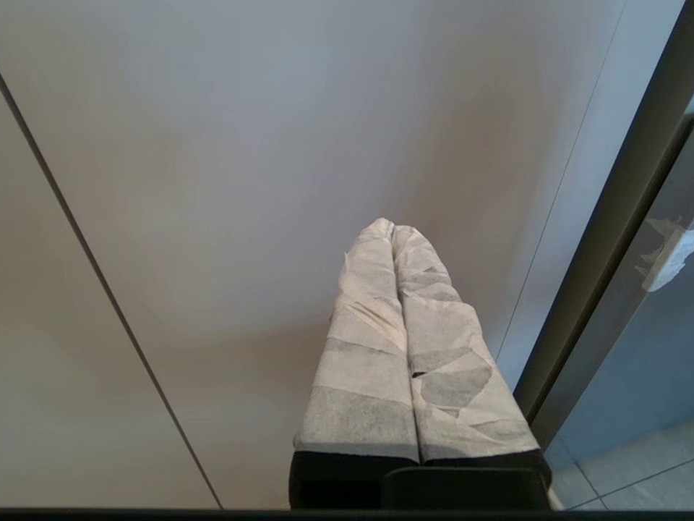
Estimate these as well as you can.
Operator: How far would I have to move to get from the point at <272, 406> to the point at <99, 377> in a straight line in millimetres?
Robot: I'd say 216 mm.
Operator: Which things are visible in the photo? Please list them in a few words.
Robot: Tape-wrapped gripper fingers, pale panels, dark frame, floor tiles
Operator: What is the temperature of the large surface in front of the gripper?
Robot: The temperature of that surface cannot be determined from the photo.
Operator: I need the actual distance from the beige cabinet door at pixel <249, 145> to the point at <591, 454>, not the on-screen one. Give it in millimetres.
Robot: They're about 989 mm apart.
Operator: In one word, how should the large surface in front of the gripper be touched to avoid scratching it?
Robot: Gently
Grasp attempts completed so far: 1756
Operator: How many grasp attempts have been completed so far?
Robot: A total of 1756 grasp attempts have been completed so far.
Operator: Give me the range from the camera to the point at <591, 454>. Give it in millimetres.
Robot: The camera is 979 mm from the point at <591, 454>.
